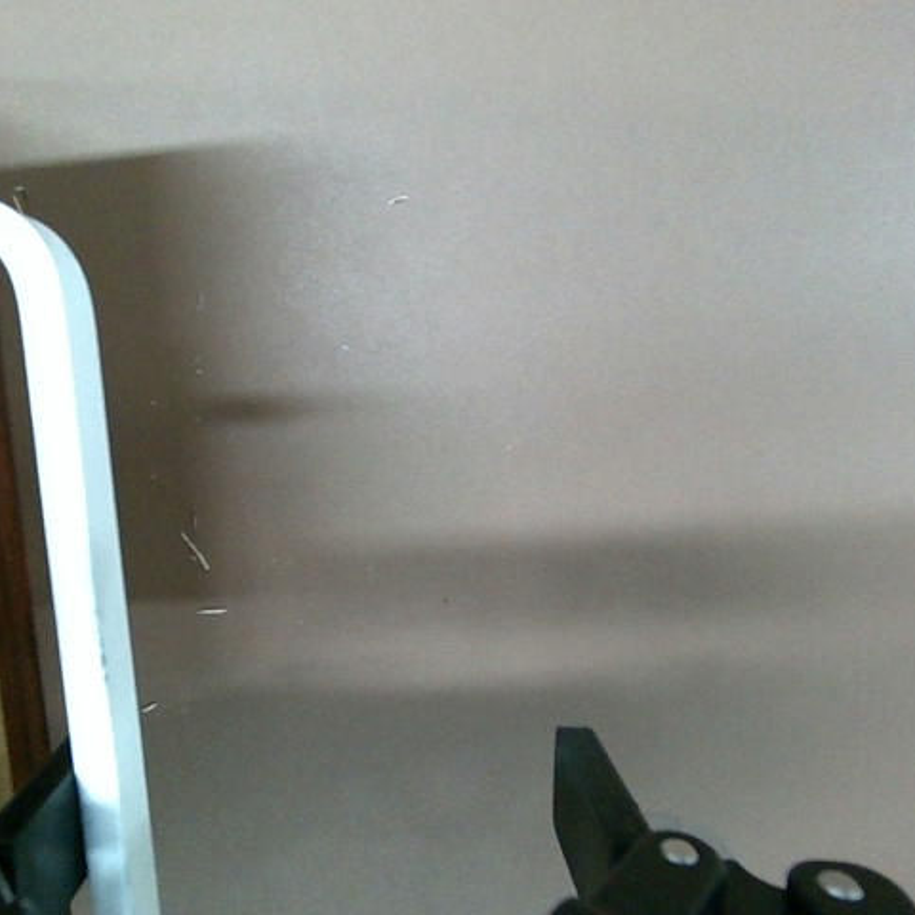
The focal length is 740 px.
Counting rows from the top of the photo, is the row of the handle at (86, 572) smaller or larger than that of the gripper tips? smaller
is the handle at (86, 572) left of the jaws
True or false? true
